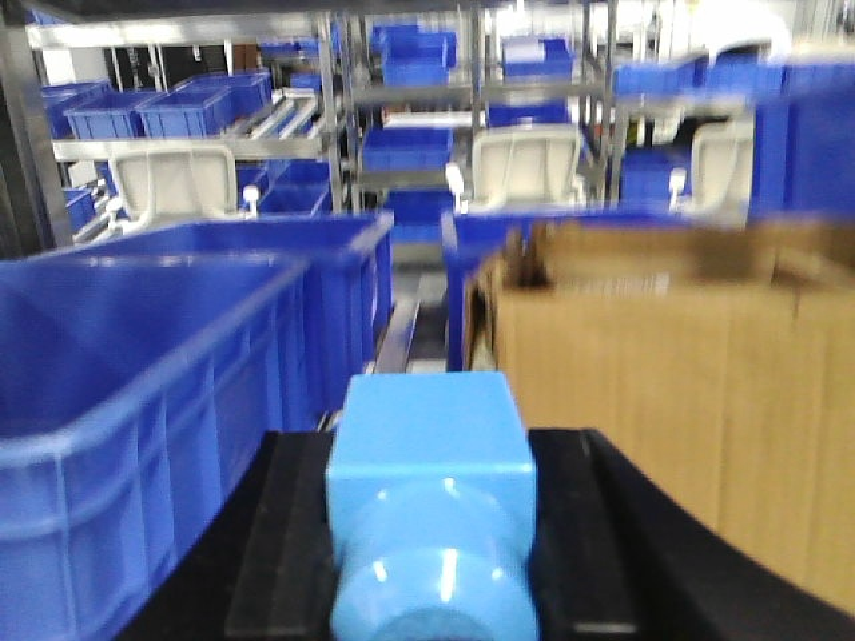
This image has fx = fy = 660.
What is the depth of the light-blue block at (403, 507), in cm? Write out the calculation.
Real size ≈ 2.8 cm
Opposite edges: (327, 508), (535, 506)
Size in pixels = √((535 − 327)² + (508 − 506)²) = 208 px
Distance from the camera = focal length × real size / size in pixels = 660 × 2.8 / 208 = 8.9 cm
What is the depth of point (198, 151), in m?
2.13
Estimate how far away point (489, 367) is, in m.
0.33
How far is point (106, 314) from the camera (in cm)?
62.2
